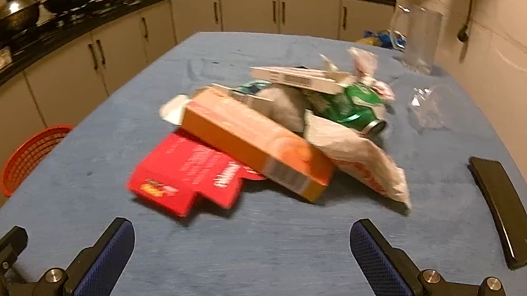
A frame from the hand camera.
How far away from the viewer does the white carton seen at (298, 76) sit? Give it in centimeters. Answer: ~27.8 cm
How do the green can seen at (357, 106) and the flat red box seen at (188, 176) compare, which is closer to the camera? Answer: the flat red box
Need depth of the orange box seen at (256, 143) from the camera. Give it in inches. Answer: ~9.3 in
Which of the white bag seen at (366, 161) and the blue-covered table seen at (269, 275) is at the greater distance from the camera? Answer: the white bag
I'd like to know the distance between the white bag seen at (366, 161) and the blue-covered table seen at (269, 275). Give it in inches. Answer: ~5.1 in
